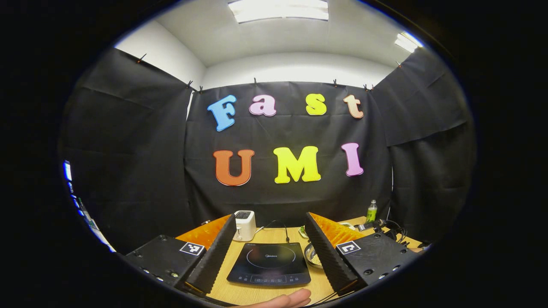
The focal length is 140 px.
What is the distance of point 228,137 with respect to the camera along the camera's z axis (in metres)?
1.061

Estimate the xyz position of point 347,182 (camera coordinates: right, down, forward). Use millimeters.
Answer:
(585, 236, 935)

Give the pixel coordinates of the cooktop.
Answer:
[268,264]

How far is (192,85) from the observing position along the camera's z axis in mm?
1148

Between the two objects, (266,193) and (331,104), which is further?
(331,104)

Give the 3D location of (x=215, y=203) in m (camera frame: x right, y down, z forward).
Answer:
(-0.452, 0.420, 0.948)

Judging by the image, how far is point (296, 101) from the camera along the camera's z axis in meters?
1.124

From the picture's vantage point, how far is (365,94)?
3.580 feet

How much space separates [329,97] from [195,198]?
5.197ft

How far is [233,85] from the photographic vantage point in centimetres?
118.5

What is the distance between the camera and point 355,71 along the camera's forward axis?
1.326 meters

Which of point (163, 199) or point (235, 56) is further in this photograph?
point (235, 56)

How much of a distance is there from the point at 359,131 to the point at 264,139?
2.736 ft

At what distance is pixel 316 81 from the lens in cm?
133.2

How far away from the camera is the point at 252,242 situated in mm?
631

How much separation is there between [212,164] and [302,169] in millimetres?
703

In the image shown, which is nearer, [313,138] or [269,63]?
[313,138]

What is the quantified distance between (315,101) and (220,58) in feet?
6.867
